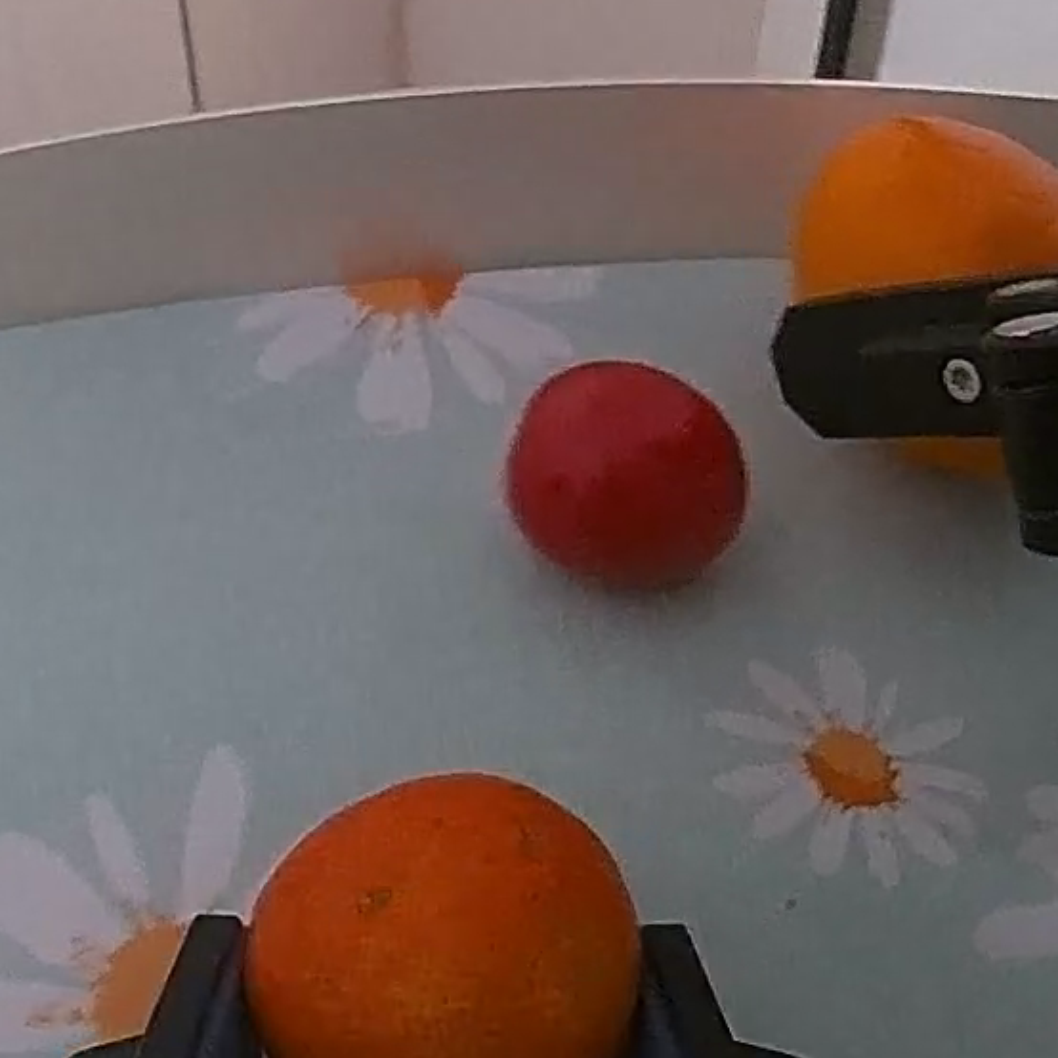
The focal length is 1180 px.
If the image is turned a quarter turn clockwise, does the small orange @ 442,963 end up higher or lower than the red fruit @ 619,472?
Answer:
higher
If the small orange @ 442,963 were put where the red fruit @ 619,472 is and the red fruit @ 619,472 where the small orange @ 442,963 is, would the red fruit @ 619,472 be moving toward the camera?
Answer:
yes
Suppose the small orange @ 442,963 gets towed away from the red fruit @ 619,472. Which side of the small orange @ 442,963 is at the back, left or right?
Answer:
right
